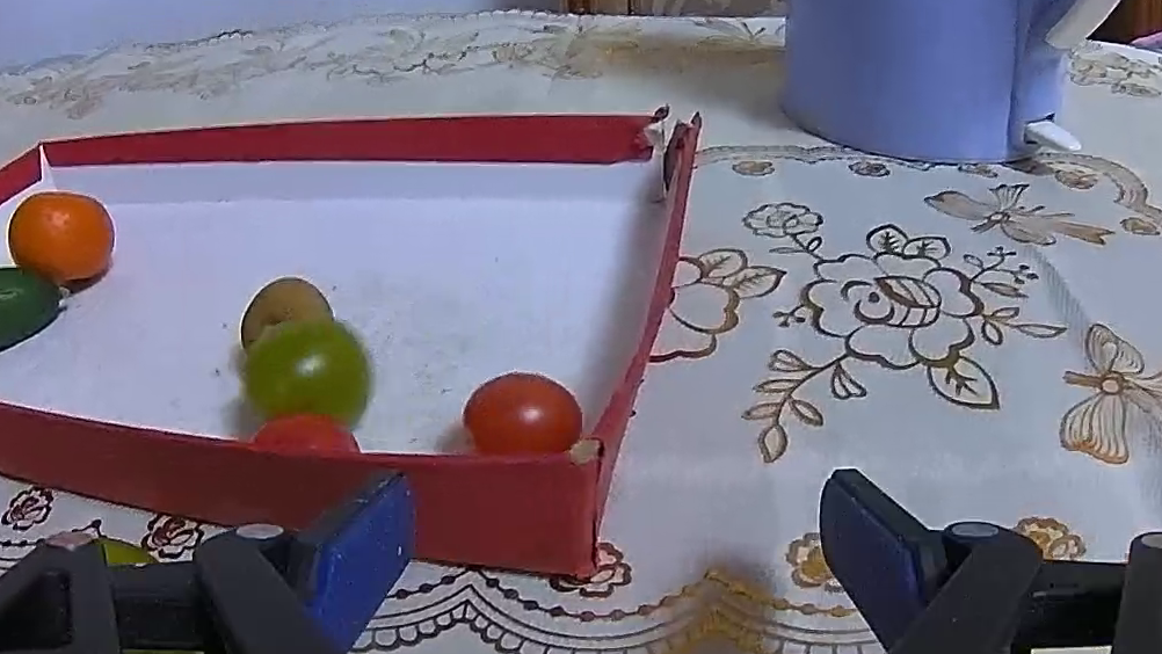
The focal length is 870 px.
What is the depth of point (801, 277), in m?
0.28
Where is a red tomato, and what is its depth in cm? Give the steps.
Position in the image: (515, 413)
Edge pixels: (463, 414), (581, 411)
Apparent span = sqrt((581 - 463)**2 + (414 - 411)**2) = 118 px
Real span ~ 2.7 cm
Distance = focal length * real span / apparent span = 870 * 2.7 / 118 = 19.9 cm
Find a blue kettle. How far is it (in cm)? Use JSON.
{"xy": [941, 15], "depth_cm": 34.5}
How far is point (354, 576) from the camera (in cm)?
10.3
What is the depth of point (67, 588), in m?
0.07
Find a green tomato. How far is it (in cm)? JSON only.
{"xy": [303, 365], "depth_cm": 20.3}
